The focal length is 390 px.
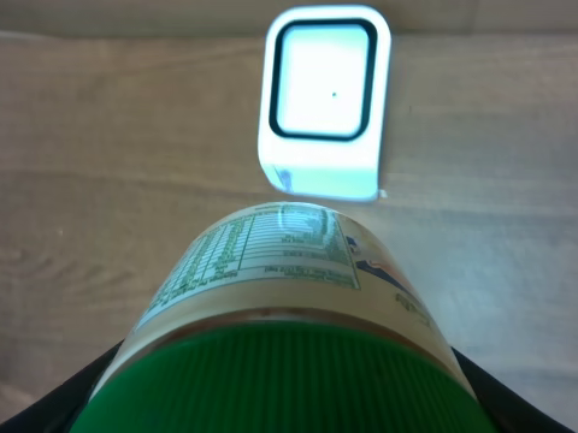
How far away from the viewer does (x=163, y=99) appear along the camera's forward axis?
0.403m

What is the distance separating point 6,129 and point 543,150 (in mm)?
551

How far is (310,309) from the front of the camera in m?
0.065

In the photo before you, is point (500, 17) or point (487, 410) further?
point (500, 17)

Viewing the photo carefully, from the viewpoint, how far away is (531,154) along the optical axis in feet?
0.964

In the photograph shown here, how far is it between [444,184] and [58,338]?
0.370m

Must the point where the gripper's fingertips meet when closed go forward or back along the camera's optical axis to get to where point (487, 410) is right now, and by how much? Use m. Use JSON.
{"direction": "back", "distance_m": 0.034}

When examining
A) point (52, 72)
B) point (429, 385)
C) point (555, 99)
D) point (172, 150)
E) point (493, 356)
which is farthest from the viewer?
point (52, 72)

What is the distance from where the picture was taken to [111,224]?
38.0cm

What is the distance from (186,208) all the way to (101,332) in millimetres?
135

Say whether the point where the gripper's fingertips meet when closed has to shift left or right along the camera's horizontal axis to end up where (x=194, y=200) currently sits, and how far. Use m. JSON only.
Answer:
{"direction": "left", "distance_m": 0.088}

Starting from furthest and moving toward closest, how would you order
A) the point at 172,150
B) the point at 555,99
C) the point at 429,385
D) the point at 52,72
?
the point at 52,72 > the point at 172,150 > the point at 555,99 > the point at 429,385

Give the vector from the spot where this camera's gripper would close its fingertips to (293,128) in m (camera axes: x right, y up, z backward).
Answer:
(0.003, 0.097, -0.182)

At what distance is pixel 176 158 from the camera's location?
379mm

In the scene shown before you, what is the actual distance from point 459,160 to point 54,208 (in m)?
0.392

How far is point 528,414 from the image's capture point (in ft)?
0.195

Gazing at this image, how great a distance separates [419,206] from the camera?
306 millimetres

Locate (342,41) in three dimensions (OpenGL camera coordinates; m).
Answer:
(0.036, 0.119, -0.264)

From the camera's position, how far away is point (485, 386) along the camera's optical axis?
0.222 ft

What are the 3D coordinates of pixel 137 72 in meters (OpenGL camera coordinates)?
(-0.164, 0.156, -0.422)

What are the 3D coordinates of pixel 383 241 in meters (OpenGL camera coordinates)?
(0.074, -0.019, -0.307)

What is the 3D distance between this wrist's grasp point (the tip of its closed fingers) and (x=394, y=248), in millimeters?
224

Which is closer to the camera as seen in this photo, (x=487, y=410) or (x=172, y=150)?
(x=487, y=410)

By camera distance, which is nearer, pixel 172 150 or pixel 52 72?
pixel 172 150

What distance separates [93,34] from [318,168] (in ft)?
1.174

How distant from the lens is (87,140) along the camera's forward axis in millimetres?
417

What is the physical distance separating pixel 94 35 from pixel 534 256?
503mm
